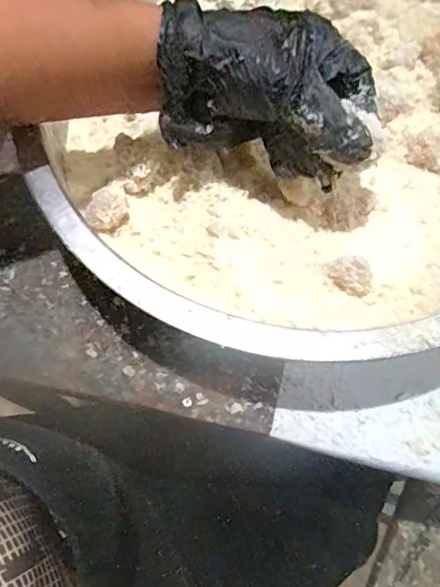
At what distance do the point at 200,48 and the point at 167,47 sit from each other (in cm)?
1.7

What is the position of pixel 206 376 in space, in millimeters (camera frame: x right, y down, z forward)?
(-9, 57, 335)

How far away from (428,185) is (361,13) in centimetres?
16.0

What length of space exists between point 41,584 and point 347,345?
185mm

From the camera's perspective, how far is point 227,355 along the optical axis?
338mm

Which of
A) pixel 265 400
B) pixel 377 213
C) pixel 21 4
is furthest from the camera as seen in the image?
pixel 377 213

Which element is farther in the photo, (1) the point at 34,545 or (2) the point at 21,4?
(2) the point at 21,4

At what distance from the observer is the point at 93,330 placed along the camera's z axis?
1.144ft

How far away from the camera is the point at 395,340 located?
26.5cm

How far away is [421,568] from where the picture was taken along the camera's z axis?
414 millimetres

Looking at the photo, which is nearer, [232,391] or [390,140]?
[232,391]

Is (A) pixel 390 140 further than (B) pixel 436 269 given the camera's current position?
Yes

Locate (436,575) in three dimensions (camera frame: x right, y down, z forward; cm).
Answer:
(19.6, 25.3, 41.3)

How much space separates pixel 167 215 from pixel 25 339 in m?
0.13

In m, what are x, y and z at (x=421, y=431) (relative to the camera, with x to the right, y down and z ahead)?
(0.135, 0.092, 0.321)

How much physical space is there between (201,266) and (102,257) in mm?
63

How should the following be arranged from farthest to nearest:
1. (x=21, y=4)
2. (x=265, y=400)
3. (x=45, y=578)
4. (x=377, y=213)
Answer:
(x=377, y=213), (x=265, y=400), (x=21, y=4), (x=45, y=578)

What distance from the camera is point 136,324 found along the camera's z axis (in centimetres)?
34.6

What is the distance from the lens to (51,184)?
0.997 ft

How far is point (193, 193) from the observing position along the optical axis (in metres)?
0.34

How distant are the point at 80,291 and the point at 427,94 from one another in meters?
0.31

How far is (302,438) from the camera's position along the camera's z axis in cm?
31.9

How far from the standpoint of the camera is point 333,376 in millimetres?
335
